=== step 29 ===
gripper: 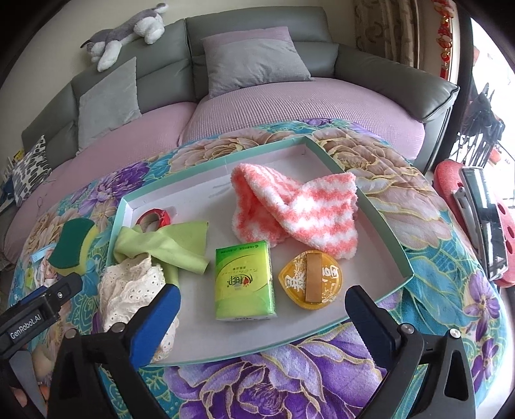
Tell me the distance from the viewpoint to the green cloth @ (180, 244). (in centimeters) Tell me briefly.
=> About 19.3cm.
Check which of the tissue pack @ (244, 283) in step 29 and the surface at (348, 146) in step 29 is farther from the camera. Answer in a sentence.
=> The surface at (348, 146) in step 29 is farther.
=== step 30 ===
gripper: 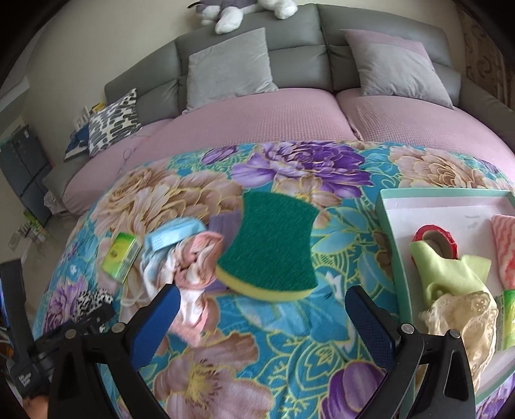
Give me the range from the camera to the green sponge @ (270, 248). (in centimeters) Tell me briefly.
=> Estimated at 15.1cm.
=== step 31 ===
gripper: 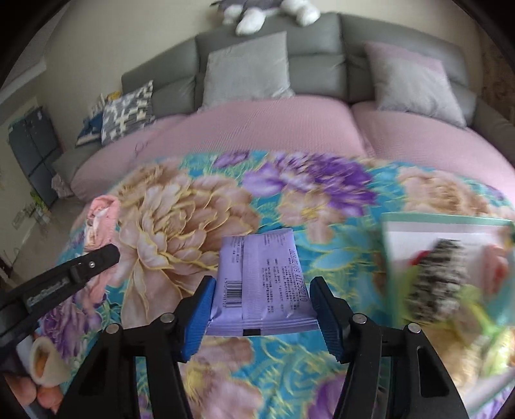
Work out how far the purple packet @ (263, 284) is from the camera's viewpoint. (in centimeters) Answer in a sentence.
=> The depth is 11.5cm.
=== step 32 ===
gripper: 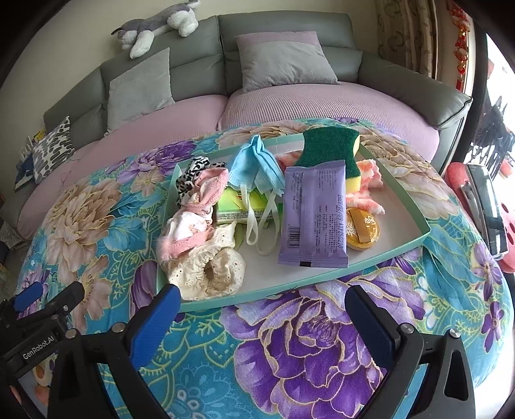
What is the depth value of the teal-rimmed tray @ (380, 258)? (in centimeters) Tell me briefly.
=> Depth: 16.0cm.
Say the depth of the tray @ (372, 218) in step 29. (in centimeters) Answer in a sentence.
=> The tray @ (372, 218) in step 29 sits about 17.5cm away.
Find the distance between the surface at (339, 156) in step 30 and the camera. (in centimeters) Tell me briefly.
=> 27.4cm.
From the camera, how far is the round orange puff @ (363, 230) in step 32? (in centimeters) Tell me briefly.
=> Somewhere near 18.3cm.
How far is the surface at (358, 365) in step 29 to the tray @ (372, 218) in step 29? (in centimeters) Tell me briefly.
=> About 13.9cm apart.
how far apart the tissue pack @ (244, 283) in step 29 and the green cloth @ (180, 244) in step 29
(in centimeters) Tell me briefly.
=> About 8.6cm apart.
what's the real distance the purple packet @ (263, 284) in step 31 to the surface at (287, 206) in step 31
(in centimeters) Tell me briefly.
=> roughly 15.5cm
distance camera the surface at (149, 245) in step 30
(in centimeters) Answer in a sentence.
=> I'd say 15.3cm.
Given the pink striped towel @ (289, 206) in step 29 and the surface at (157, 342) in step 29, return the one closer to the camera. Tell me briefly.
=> the surface at (157, 342) in step 29
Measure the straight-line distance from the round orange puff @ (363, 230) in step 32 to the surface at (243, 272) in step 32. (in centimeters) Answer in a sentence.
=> They're about 12.7cm apart.
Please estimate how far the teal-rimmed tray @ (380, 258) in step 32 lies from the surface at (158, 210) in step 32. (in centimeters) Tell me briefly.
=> Straight line: 29.6cm.
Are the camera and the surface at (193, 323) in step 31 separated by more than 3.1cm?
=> yes
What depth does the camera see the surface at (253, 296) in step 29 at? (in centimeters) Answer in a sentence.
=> That's 14.4cm.
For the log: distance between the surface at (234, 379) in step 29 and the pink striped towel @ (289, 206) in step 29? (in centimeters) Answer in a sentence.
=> It's about 15.3cm.
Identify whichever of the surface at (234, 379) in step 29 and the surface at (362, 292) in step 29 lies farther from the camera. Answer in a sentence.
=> The surface at (234, 379) in step 29, it's more distant.
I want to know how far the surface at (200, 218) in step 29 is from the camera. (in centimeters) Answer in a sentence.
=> The camera is 23.1cm from the surface at (200, 218) in step 29.
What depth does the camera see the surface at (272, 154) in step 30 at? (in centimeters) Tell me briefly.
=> Estimated at 30.8cm.
